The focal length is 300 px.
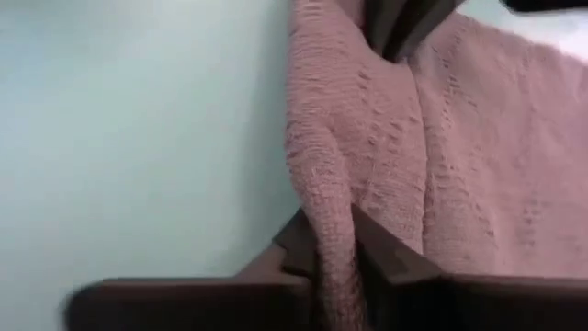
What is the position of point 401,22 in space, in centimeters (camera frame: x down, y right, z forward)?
(-6.7, 4.9, 13.8)

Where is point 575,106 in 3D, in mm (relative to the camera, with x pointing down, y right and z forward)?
(-39, 181, 191)

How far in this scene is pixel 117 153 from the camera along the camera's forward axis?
96 millimetres

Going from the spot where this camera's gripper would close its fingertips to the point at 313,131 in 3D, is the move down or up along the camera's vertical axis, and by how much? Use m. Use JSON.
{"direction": "up", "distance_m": 0.031}

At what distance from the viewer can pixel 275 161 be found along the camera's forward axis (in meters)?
0.116

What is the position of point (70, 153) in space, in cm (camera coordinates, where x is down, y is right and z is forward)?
(-0.4, -7.0, 9.1)

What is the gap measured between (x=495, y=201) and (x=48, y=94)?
19.4 centimetres

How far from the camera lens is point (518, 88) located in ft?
0.594

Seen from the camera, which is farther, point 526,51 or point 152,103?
point 526,51

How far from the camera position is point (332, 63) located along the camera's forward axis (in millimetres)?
121

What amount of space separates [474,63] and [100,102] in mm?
189

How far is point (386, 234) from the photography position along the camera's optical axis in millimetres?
78

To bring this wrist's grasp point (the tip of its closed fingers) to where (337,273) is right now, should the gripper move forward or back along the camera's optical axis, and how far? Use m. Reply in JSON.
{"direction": "back", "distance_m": 0.031}

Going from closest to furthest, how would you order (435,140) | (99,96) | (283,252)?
(283,252)
(99,96)
(435,140)

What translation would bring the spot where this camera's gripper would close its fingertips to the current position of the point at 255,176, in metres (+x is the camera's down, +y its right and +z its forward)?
(-0.015, -0.025, 0.001)

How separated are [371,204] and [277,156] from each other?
41 millimetres

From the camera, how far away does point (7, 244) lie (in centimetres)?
7.7

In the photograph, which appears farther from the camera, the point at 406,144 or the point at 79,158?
the point at 406,144

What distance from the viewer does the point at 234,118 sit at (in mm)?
117

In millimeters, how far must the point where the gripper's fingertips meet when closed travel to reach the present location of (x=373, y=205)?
20

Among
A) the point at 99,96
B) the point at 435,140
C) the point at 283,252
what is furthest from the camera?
the point at 435,140

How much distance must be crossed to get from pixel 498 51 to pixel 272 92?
15.0cm

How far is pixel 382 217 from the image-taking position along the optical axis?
0.113 m

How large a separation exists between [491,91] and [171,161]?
17.8cm

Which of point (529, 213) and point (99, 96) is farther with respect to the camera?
point (529, 213)

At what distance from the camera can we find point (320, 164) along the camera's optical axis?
0.319 ft

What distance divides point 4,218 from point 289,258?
78 mm
